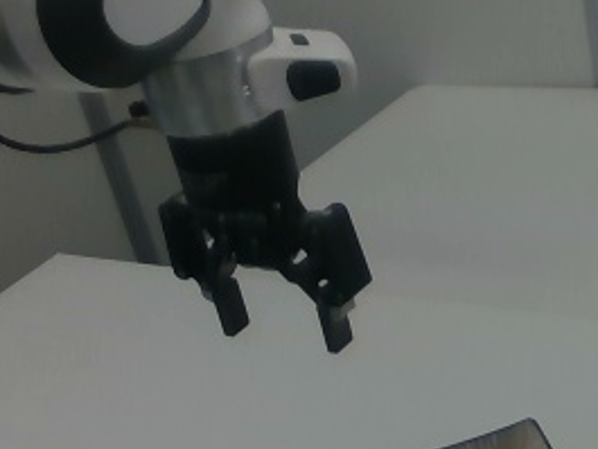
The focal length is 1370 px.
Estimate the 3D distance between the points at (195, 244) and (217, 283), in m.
0.04
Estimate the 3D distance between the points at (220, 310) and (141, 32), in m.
0.27
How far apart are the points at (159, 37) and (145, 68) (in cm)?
2.2
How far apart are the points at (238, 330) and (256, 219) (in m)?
0.11
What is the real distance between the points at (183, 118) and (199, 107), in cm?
1.3
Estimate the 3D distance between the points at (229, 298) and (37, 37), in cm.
28.4
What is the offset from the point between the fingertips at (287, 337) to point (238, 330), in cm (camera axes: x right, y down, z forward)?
-3.8, -0.5, 1.9
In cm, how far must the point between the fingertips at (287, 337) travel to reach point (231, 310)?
4.7
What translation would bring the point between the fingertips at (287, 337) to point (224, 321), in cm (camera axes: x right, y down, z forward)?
-4.5, -1.1, 0.7
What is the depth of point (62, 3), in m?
0.70
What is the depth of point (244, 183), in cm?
85.1
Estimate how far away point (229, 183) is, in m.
0.85
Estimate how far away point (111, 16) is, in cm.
71.1
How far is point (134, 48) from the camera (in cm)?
72.5
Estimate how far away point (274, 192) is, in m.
0.86
